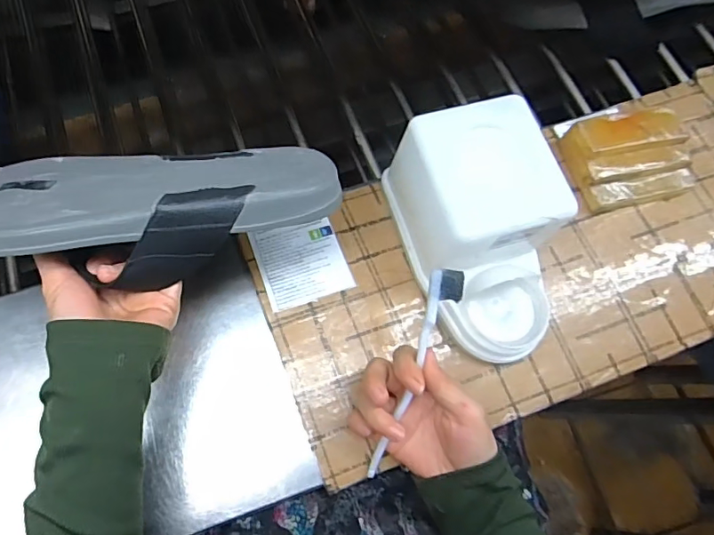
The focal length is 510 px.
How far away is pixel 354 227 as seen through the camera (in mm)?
472

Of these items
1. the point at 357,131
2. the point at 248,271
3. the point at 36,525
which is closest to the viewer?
the point at 36,525

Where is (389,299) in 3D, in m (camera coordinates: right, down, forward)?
(0.025, 0.027, 0.452)

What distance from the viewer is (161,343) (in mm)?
301

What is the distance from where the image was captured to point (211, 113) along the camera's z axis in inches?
32.81

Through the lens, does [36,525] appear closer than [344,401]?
Yes

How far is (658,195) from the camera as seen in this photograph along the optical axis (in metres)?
0.519

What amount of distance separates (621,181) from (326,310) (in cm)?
30.2

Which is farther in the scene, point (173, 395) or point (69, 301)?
point (173, 395)

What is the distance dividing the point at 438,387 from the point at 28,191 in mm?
303

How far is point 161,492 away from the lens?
0.382m

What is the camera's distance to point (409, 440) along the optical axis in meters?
0.402

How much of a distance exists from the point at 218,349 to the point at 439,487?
233mm

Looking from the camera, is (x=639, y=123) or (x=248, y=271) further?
(x=639, y=123)

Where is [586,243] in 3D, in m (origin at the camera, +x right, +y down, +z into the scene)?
(0.206, -0.023, 0.502)

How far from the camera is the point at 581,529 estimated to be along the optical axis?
1.188 meters

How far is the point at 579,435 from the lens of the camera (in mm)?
1211

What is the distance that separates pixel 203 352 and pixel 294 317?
0.274ft

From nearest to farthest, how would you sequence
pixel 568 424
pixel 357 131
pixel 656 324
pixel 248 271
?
1. pixel 248 271
2. pixel 656 324
3. pixel 357 131
4. pixel 568 424

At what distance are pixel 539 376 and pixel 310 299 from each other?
20.2 centimetres

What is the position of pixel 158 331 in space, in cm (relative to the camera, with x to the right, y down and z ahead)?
(-12.2, 3.9, 29.8)

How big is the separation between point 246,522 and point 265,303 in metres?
0.183

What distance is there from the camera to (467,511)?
0.387 meters
